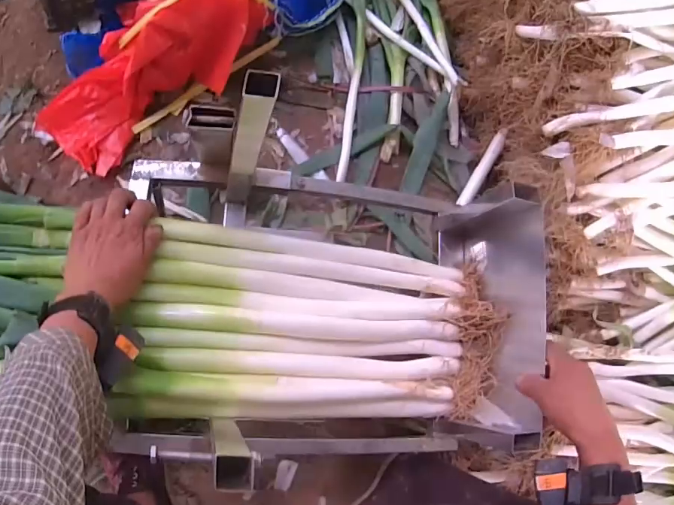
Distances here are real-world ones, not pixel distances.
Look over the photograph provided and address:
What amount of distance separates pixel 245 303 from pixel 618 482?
40.8cm

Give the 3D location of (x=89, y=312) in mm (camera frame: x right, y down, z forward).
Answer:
(-216, 45, 363)

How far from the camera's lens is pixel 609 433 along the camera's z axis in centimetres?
34.4

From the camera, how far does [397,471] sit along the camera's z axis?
0.66m

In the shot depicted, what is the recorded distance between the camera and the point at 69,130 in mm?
663

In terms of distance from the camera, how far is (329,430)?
2.252ft

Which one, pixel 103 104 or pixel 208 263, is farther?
pixel 103 104

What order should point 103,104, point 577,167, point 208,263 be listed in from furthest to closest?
point 103,104, point 577,167, point 208,263

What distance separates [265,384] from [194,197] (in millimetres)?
374

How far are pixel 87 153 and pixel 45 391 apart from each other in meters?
0.56

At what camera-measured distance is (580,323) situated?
2.344 feet

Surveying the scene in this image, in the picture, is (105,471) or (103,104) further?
(103,104)

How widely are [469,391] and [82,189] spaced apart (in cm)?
67.5

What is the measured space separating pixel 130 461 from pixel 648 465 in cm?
85.3

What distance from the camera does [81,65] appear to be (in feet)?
2.33

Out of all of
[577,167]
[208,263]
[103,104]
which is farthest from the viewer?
[103,104]

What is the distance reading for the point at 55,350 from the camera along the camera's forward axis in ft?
0.95

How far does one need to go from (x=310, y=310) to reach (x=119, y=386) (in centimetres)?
21.8

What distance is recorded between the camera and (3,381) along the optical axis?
245 millimetres

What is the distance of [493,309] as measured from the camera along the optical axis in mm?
536

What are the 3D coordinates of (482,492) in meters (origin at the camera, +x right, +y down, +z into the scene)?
(0.192, 0.300, 0.515)

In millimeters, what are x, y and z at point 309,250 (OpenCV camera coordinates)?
(-32, -3, 533)
